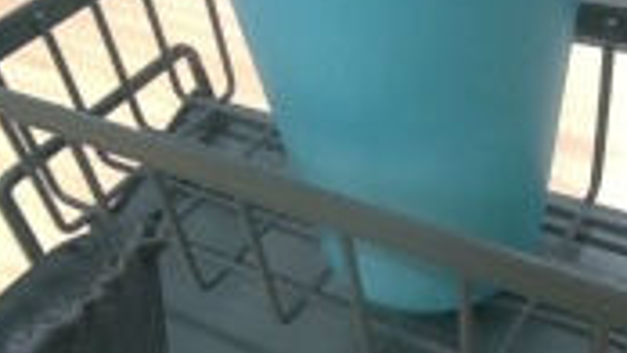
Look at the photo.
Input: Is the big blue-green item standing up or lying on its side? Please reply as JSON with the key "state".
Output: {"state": "standing up"}
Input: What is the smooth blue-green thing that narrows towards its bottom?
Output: A cup
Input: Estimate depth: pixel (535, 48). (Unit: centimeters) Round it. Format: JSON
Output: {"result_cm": 15}
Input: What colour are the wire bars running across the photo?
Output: The wire bars are grey.
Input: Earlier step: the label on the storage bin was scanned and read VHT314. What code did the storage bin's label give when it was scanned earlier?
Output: VHT314
